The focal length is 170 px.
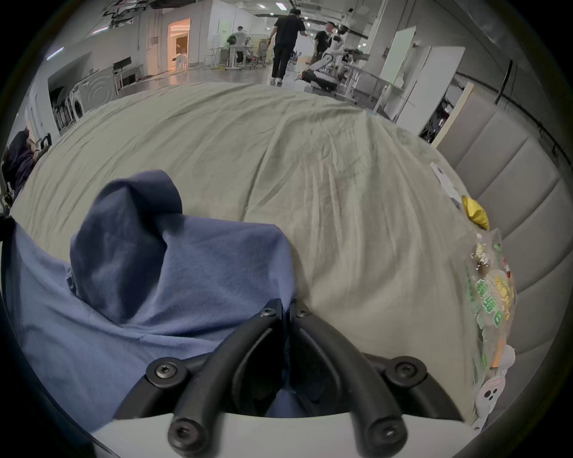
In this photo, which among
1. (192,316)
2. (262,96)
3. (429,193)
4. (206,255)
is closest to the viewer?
(192,316)

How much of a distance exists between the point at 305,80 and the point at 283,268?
3.64 meters

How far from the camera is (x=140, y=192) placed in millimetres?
99

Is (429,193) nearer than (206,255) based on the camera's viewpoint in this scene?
No

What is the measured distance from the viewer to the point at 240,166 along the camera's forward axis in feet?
0.57

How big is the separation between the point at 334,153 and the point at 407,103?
307.1 centimetres

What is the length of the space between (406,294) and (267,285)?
131mm

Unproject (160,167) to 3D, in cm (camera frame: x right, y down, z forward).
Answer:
(-14.8, -7.2, 15.4)

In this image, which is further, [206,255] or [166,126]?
[166,126]

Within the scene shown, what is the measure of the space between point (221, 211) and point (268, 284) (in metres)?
0.07

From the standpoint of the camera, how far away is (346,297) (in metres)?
0.12

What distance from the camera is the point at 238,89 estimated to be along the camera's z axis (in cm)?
35.2

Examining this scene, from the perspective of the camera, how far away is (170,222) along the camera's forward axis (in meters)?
0.12

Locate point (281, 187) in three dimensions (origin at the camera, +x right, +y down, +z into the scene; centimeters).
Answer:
(-0.5, -4.2, 16.6)

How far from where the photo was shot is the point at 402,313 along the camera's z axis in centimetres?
11.7

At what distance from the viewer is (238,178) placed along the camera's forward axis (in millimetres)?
163

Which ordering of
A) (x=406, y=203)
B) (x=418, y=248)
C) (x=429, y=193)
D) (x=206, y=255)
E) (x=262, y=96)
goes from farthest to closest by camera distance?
(x=262, y=96) → (x=429, y=193) → (x=406, y=203) → (x=418, y=248) → (x=206, y=255)

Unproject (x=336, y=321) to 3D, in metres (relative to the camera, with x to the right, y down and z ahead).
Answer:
(0.036, 0.068, 0.109)

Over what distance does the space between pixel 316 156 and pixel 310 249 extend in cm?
13.4

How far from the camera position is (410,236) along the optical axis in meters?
0.17

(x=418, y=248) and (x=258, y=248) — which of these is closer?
(x=258, y=248)

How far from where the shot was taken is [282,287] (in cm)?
11.0

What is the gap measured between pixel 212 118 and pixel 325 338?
0.32 m
